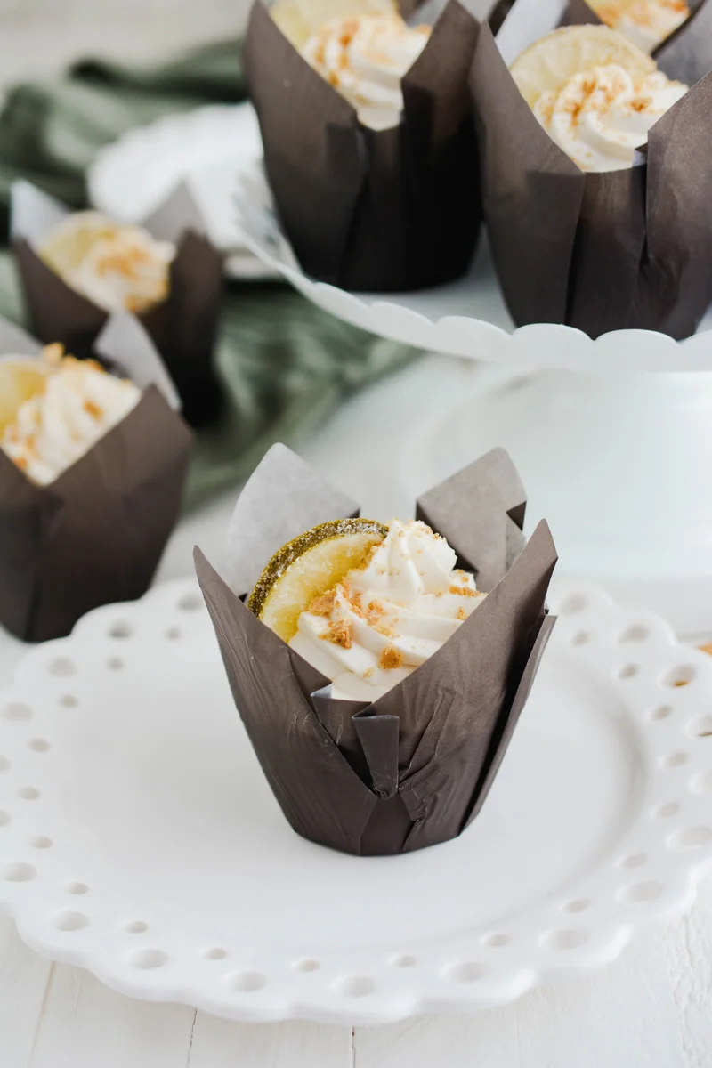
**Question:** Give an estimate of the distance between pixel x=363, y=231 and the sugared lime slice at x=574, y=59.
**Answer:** 9.1 cm or so.

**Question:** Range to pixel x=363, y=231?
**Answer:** The depth is 63.6 cm.

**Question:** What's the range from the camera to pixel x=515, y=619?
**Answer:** 48.0 cm from the camera.

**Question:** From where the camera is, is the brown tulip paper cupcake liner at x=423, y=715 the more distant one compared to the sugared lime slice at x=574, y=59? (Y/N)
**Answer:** N

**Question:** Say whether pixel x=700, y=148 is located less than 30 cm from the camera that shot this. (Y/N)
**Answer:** N

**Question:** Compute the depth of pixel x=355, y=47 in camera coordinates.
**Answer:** Somewhere near 62.0 cm.

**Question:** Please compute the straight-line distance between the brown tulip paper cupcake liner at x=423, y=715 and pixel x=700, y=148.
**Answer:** Close to 18.3 cm.

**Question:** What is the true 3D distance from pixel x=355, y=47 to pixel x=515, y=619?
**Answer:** ~22.5 cm

